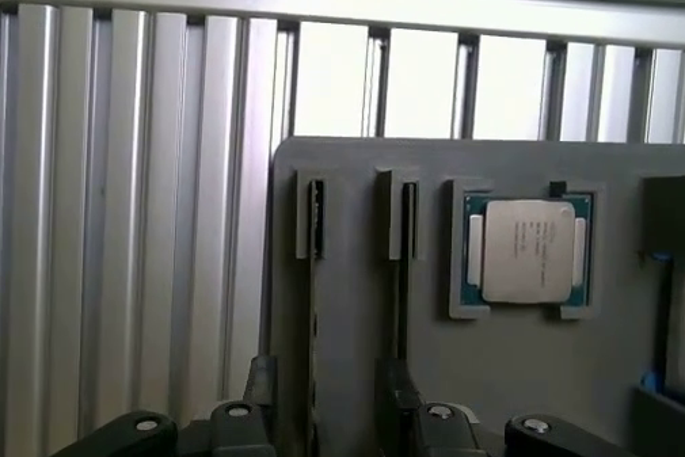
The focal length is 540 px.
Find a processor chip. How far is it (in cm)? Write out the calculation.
Pixel: (526, 267)
Edges: (527, 200), (527, 303)
Size in the image = 303 - 200 = 103 px
Real size ≈ 4.3 cm
Distance = focal length × real size / size in the image = 540 × 4.3 / 103 = 22.5 cm
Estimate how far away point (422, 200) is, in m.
0.23
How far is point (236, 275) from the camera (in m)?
0.24
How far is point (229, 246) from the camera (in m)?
0.24
